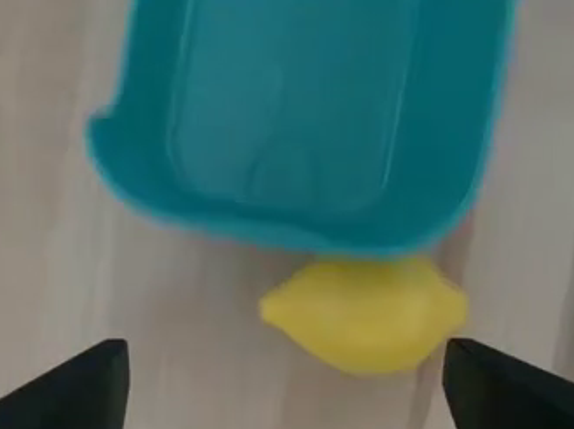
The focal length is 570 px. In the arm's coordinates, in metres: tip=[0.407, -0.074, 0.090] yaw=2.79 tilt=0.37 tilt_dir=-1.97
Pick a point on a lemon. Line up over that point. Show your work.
Lemon: at (363, 314)
Going straight down, the gripper lands at: (264, 329)
Offset right in the image ≈ 0.026 m
Offset up in the image ≈ 0.007 m
Image right, in the arm's axes = (cos(yaw), sin(yaw)) = (cos(2.79), sin(2.79)) = (-0.939, 0.344)
Image up, in the arm's axes = (-sin(yaw), cos(yaw)) = (-0.344, -0.939)
Move = offset right × image right + offset up × image up = 0.026 × (-0.939, 0.344) + 0.007 × (-0.344, -0.939) = (-0.027, 0.002) m
New position = tip + move = (0.407, -0.074) + (-0.027, 0.002) = (0.380, -0.072) m
Distance to move = √((-0.027)² + 0.002²) = 0.027 m
Lined up already (within 0.02 m)? 0.027 ≥ 0.02, so no
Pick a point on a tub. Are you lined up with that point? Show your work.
Tub: at (307, 100)
Going straight down, the gripper lands at: (264, 329)
Offset right in the image ≈ 0.015 m
Offset up in the image ≈ 0.081 m
Image right, in the arm's axes = (cos(yaw), sin(yaw)) = (cos(2.79), sin(2.79)) = (-0.939, 0.344)
Image up, in the arm's axes = (-sin(yaw), cos(yaw)) = (-0.344, -0.939)
Move = offset right × image right + offset up × image up = 0.015 × (-0.939, 0.344) + 0.081 × (-0.344, -0.939) = (-0.042, -0.071) m
New position = tip + move = (0.407, -0.074) + (-0.042, -0.071) = (0.365, -0.145) m
Distance to move = √((-0.042)² + (-0.071)²) = 0.082 m
Lined up (within 0.02 m)? 0.082 ≥ 0.02, so no
